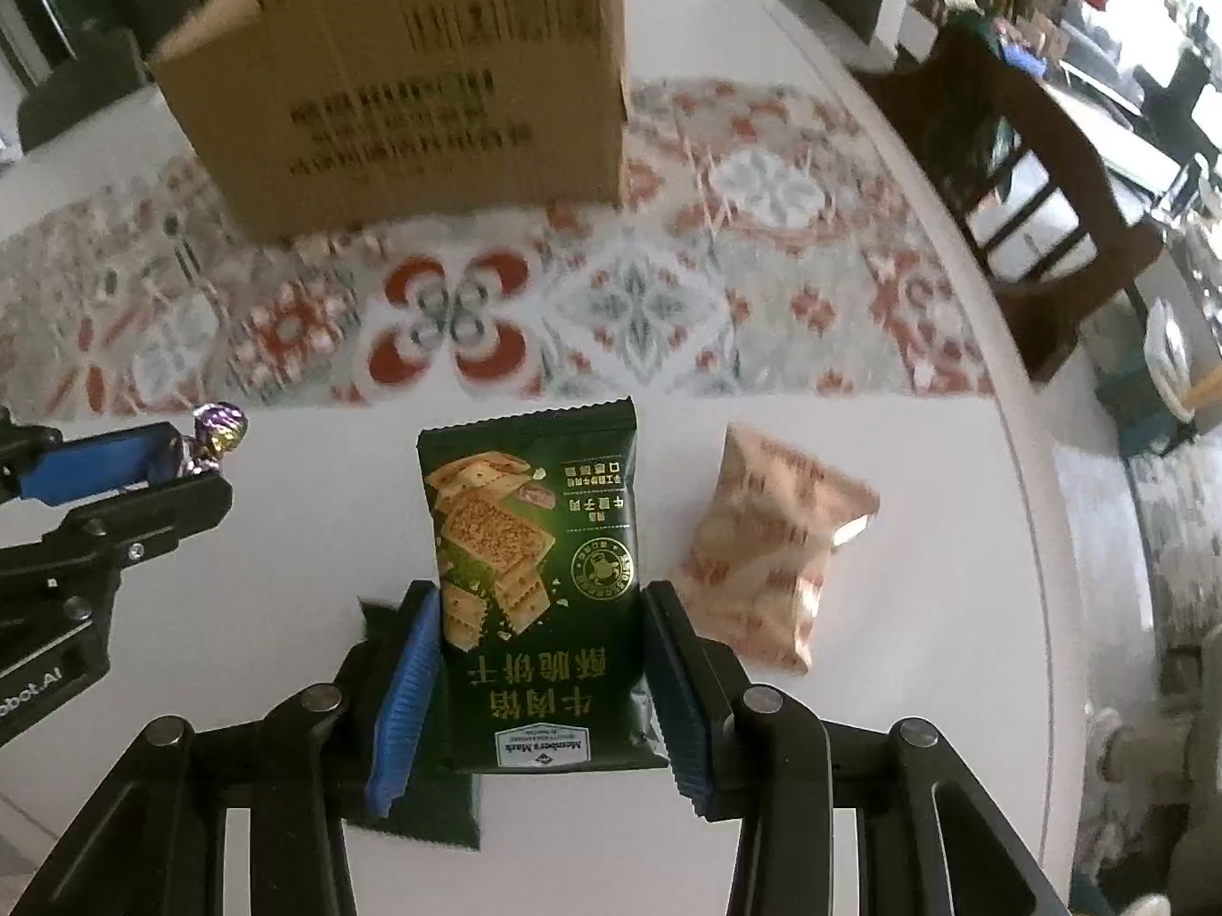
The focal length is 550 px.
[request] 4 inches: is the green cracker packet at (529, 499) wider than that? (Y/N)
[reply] N
